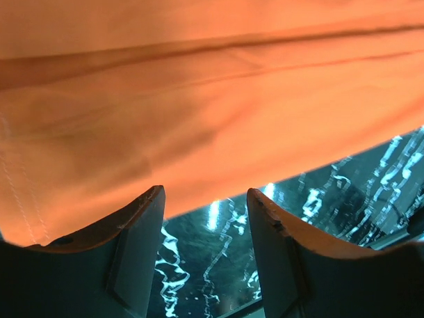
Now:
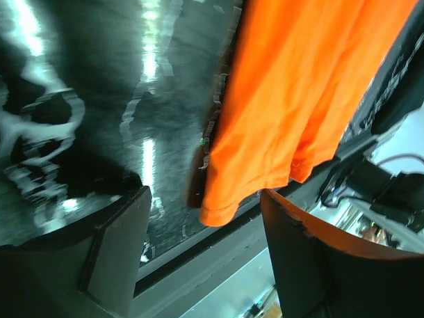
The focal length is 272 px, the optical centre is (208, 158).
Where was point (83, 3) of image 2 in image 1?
[196, 251]
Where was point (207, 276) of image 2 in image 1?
out of view
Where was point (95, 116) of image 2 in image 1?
[194, 275]
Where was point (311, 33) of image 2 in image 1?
hidden
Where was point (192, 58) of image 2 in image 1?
[237, 248]
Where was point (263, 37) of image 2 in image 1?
hidden
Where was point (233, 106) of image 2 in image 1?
hidden
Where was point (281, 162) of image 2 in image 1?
hidden
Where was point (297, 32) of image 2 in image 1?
hidden
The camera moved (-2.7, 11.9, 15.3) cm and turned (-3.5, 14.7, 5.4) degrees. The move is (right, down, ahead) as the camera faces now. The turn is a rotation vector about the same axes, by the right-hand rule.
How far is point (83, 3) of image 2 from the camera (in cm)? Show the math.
In image 1: (196, 251)
Lens distortion: small
Corrected for the turn = (196, 251) rotated by (3.5, -14.7, -5.4) degrees = (133, 240)
Shift in y = 240 - 3 = 237 px
Pixels from centre = 240 - 158 = 82 px
Depth = (focal length * move down - pixels from centre * move ahead) / shift = (272 * 11.9 - 82 * 15.3) / 237 = (3236.8 - 1254.6) / 237 = 1982.2 / 237 = 8.4 cm
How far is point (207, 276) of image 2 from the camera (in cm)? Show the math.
In image 1: out of view, so can't triangulate
Depth ≈ 31.1 cm
